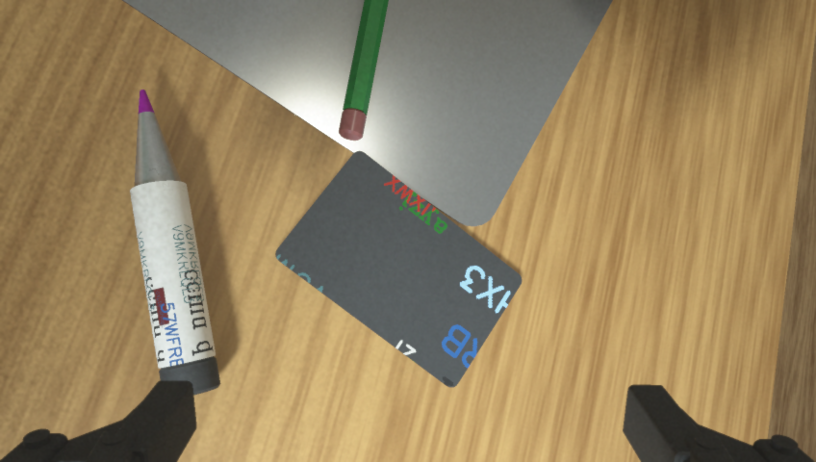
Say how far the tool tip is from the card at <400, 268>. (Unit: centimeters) My estimate: 9.1 centimeters.
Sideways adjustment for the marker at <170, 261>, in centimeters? About 7.8 centimeters left, I think.
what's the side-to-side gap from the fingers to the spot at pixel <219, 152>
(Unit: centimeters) About 7.1 centimeters left, I think.
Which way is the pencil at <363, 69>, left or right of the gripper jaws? My answer: left.
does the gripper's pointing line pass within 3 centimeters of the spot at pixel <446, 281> yep
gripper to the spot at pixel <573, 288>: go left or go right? The answer is right.
